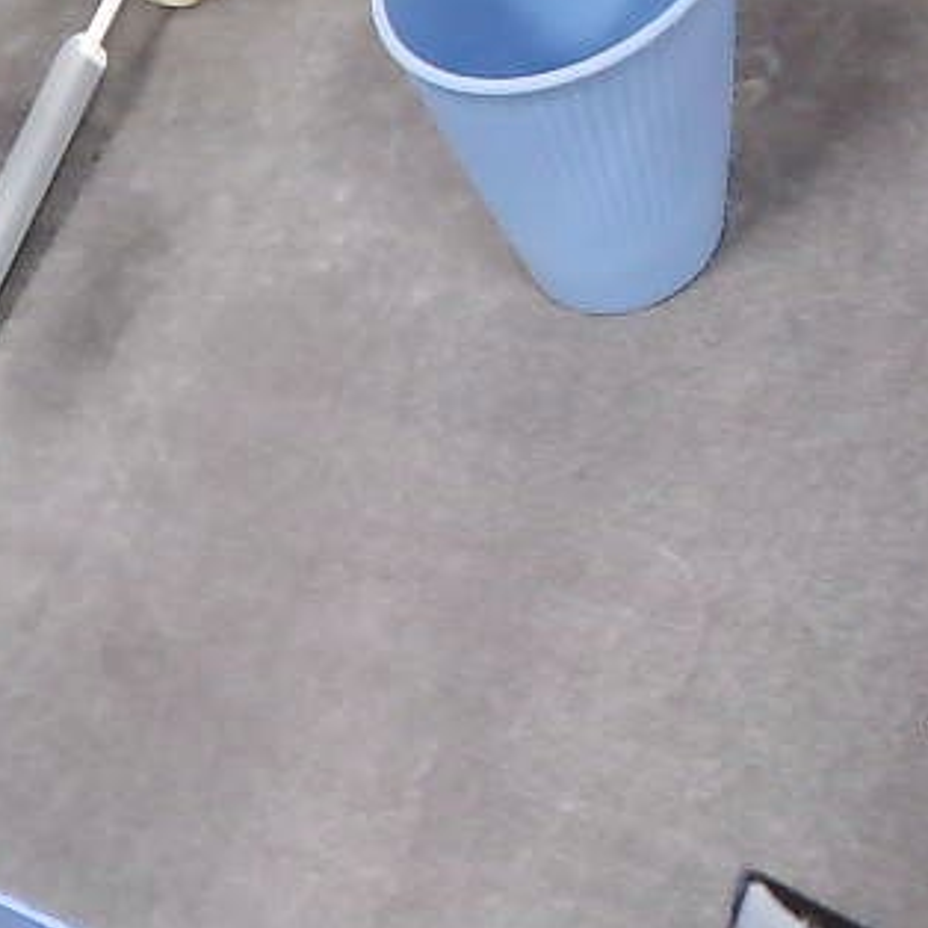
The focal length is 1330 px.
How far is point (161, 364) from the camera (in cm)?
44.5
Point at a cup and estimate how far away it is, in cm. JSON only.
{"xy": [592, 161], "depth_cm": 31.1}
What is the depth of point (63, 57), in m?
0.490
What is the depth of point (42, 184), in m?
0.491
